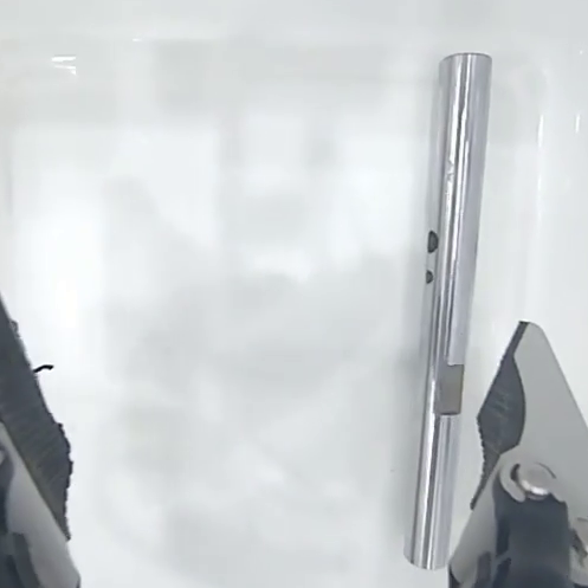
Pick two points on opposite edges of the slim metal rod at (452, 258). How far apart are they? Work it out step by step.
True size ~ 16.3 cm
Edge pixels: (433, 570), (465, 54)
Apparent size = sqrt((465 - 433)**2 + (570 - 54)**2) = 517 px
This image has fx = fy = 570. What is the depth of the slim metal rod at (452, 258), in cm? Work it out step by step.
Depth = focal length * true size / apparent size = 570 * 16.3 / 517 = 18.0 cm
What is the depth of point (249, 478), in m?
0.188
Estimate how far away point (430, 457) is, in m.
0.182
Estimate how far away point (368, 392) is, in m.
0.180
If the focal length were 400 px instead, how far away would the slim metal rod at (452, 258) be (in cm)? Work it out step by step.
Depth = focal length * true size / apparent size = 400 * 16.3 / 517 = 12.6 cm
